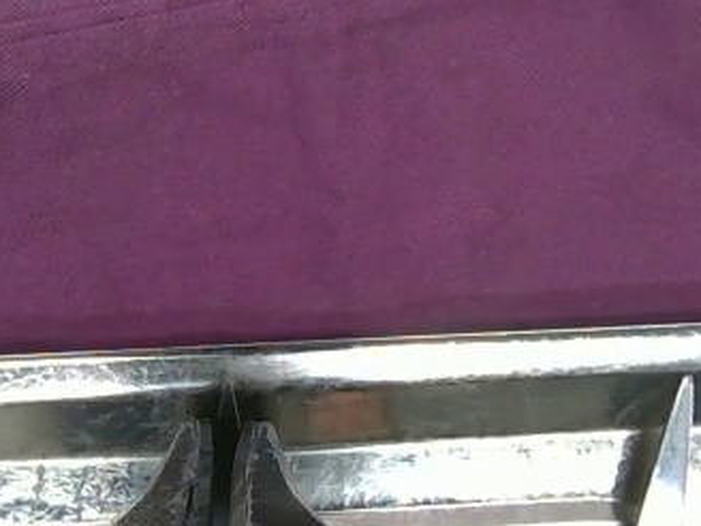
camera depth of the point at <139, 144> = 14.2 centimetres
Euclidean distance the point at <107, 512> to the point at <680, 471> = 10.5 centimetres
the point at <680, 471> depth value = 15.6 centimetres
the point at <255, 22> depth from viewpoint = 14.2 centimetres
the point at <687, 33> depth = 15.0 centimetres
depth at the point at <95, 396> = 14.4 centimetres
